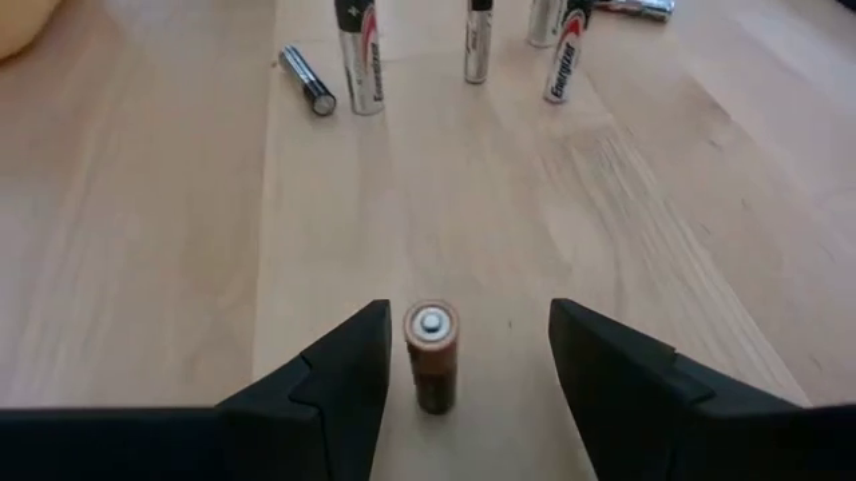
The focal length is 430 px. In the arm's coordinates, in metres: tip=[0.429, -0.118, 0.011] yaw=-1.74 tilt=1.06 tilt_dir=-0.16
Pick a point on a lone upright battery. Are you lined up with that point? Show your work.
Lone upright battery: pixel (434, 354)
Going straight down, the gripper lands at: (469, 337)
Offset right in the image ≈ -0.009 m
Offset up in the image ≈ -0.022 m
Image right, in the arm's axes = (cos(yaw), sin(yaw)) = (cos(-1.74), sin(-1.74)) = (-0.168, -0.986)
Image up, in the arm's axes = (-sin(yaw), cos(yaw)) = (0.986, -0.168)
Move = offset right × image right + offset up × image up = -0.009 × (-0.168, -0.986) + (-0.022) × (0.986, -0.168) = (-0.020, 0.013) m
Goal = tip + move = (0.429, -0.118) + (-0.020, 0.013) = (0.409, -0.105) m
Distance to move = √((-0.020)² + 0.013²) = 0.024 m
Lined up (within 0.02 m)? 0.024 ≥ 0.02, so no
